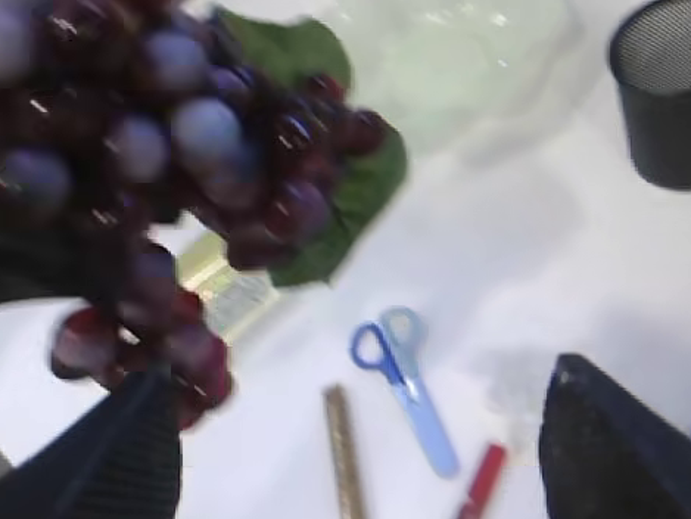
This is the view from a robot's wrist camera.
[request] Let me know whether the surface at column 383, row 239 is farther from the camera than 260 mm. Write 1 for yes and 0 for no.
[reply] 1
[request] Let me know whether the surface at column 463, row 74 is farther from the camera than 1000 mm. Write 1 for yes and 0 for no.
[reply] 0
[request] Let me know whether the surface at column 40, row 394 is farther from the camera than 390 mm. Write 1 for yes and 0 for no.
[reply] 1
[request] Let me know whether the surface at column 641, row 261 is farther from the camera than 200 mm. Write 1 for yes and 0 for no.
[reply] 1
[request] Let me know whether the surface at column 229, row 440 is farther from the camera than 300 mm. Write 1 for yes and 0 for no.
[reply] 1
